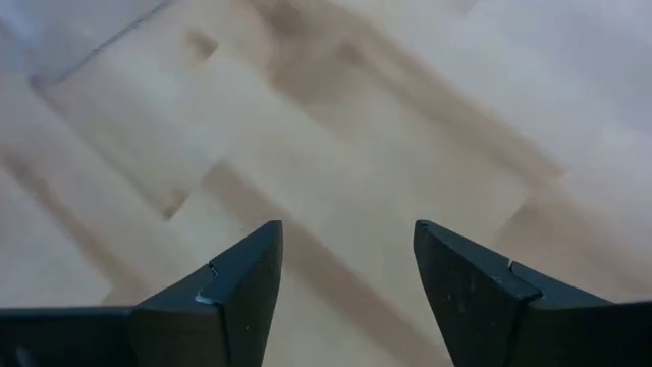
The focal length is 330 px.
Find the distance between the tub at 346,275 and the camera. Give it in centimeters. Just the number.
=> 15.9
In three-dimensional space, how far apart are the tub at 346,275 and the point at 186,223, in centimeters? Just the number.
=> 8.6
Find the distance between the point at 186,223 and the camera. Give it in centimeters. Just the number.
=> 17.1
How far is the point at 414,155 from the point at 422,320, in centimeters? Just the number.
=> 7.7
Give me the depth of the point at 195,35. Give it in centimeters. Just the number.
=> 18.5
Is the point at 414,155 less than 30 cm out from the lens?
=> yes
